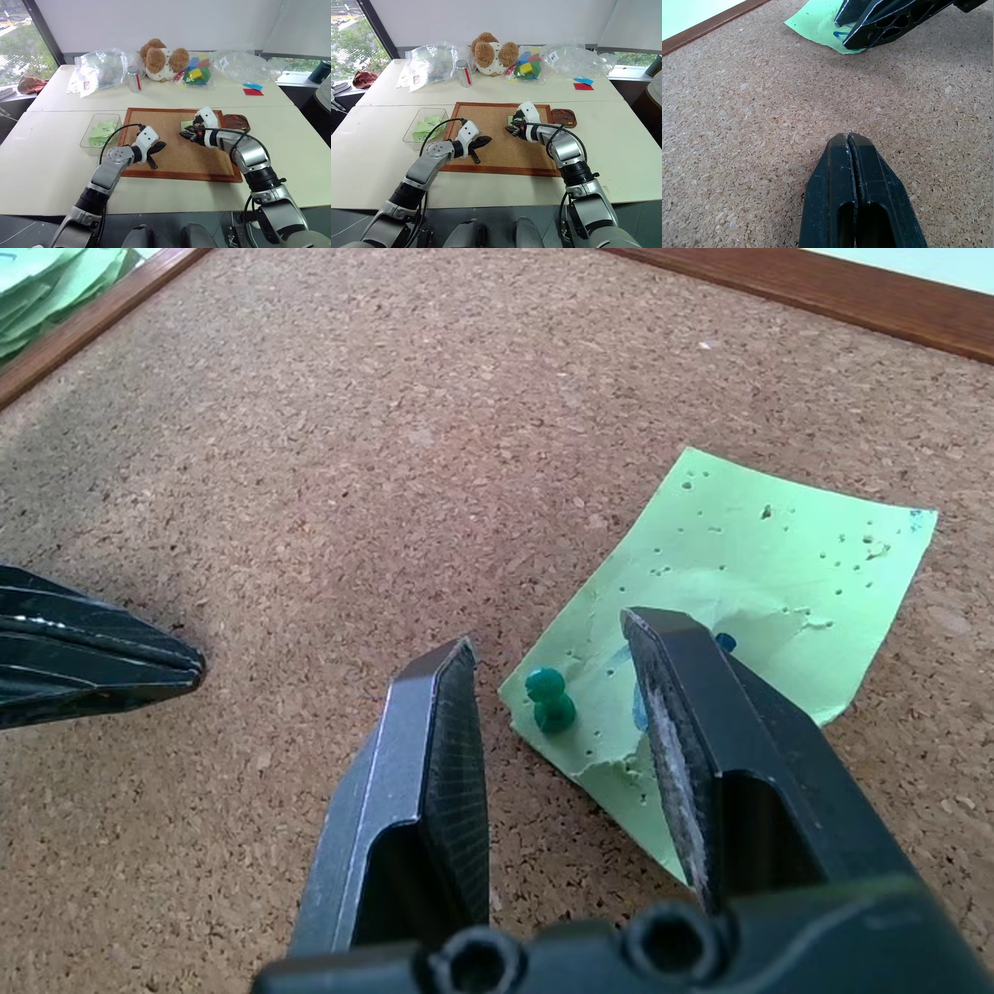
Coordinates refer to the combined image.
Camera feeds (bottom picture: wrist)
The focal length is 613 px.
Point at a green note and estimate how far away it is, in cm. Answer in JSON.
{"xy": [760, 582], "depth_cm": 11.9}
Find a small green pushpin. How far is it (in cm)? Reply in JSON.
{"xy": [547, 700], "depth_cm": 10.9}
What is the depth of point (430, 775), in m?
0.067
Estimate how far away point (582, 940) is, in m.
0.048
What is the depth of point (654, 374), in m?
0.153
